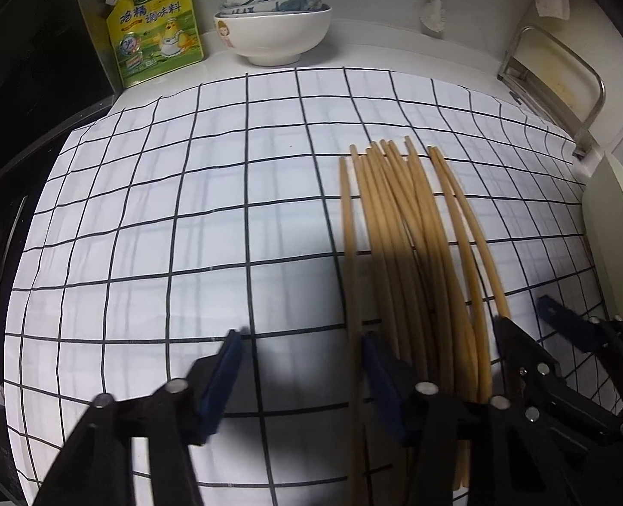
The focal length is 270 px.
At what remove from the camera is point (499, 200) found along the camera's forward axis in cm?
17.7

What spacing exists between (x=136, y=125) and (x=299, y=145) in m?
0.172

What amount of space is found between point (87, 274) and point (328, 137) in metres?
0.203

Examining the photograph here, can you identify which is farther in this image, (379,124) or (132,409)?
(379,124)

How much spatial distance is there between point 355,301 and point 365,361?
34 millimetres

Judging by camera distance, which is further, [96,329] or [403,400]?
[96,329]

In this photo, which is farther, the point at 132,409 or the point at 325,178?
the point at 325,178

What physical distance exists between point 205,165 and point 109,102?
255 mm

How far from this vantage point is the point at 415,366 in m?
0.117

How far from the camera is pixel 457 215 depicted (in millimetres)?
161

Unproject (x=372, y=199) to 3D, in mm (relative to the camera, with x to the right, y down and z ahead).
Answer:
(39, -34, 161)

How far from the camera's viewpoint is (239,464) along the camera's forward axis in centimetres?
9.3

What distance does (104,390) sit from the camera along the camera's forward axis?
0.330 feet

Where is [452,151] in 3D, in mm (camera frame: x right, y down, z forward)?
(125, -91, 197)

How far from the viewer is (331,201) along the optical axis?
0.530 feet

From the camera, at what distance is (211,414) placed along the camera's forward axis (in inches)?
2.57

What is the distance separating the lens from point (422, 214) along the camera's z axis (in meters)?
0.157
